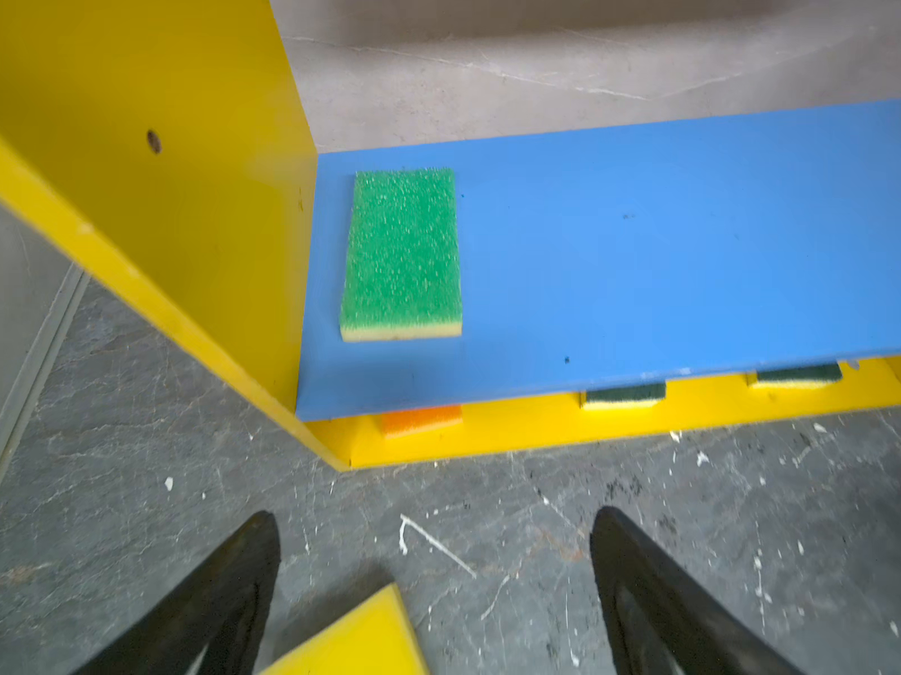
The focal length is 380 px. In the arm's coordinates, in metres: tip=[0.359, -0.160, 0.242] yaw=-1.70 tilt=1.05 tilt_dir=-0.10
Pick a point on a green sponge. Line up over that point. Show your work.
Green sponge: at (404, 289)
Where the gripper would land: (442, 571)
Error right in the picture ≈ -0.018 m
Error up in the picture ≈ 0.121 m
Picture right, in the arm's axes = (cos(yaw), sin(yaw)) = (cos(-1.70), sin(-1.70)) = (-0.129, -0.992)
Picture up, in the arm's axes = (-sin(yaw), cos(yaw)) = (0.992, -0.129)
Move = error right × picture right + error up × picture up = -0.018 × (-0.129, -0.992) + 0.121 × (0.992, -0.129) = (0.122, 0.002) m
Goal = tip + move = (0.359, -0.160) + (0.122, 0.002) = (0.481, -0.158) m
Length of the move = √(0.122² + 0.002²) = 0.122 m
Already lined up (within 0.02 m)? 0.122 ≥ 0.02, so no
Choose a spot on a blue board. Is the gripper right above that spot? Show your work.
Blue board: at (771, 240)
Where the gripper would land: (442, 571)
Error right in the picture ≈ 0.219 m
Error up in the picture ≈ 0.166 m
Picture right, in the arm's axes = (cos(yaw), sin(yaw)) = (cos(-1.70), sin(-1.70)) = (-0.129, -0.992)
Picture up, in the arm's axes = (-sin(yaw), cos(yaw)) = (0.992, -0.129)
Move = error right × picture right + error up × picture up = 0.219 × (-0.129, -0.992) + 0.166 × (0.992, -0.129) = (0.136, -0.239) m
Goal = tip + move = (0.359, -0.160) + (0.136, -0.239) = (0.495, -0.399) m
Length of the move = √(0.136² + (-0.239)²) = 0.275 m
Lined up (within 0.02 m)? 0.275 ≥ 0.02, so no
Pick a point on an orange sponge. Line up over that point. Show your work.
Orange sponge: at (404, 423)
Where the gripper would land: (442, 571)
Error right in the picture ≈ -0.030 m
Error up in the picture ≈ 0.096 m
Picture right, in the arm's axes = (cos(yaw), sin(yaw)) = (cos(-1.70), sin(-1.70)) = (-0.129, -0.992)
Picture up, in the arm's axes = (-sin(yaw), cos(yaw)) = (0.992, -0.129)
Move = error right × picture right + error up × picture up = -0.030 × (-0.129, -0.992) + 0.096 × (0.992, -0.129) = (0.099, 0.017) m
Goal = tip + move = (0.359, -0.160) + (0.099, 0.017) = (0.458, -0.143) m
Length of the move = √(0.099² + 0.017²) = 0.100 m
Already lined up (within 0.02 m)? 0.100 ≥ 0.02, so no
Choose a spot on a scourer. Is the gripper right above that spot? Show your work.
Scourer: at (647, 395)
Where the gripper would land: (442, 571)
Error right in the picture ≈ 0.173 m
Error up in the picture ≈ 0.114 m
Picture right, in the arm's axes = (cos(yaw), sin(yaw)) = (cos(-1.70), sin(-1.70)) = (-0.129, -0.992)
Picture up, in the arm's axes = (-sin(yaw), cos(yaw)) = (0.992, -0.129)
Move = error right × picture right + error up × picture up = 0.173 × (-0.129, -0.992) + 0.114 × (0.992, -0.129) = (0.091, -0.186) m
Goal = tip + move = (0.359, -0.160) + (0.091, -0.186) = (0.450, -0.346) m
Length of the move = √(0.091² + (-0.186)²) = 0.207 m
Lined up (within 0.02 m)? 0.207 ≥ 0.02, so no
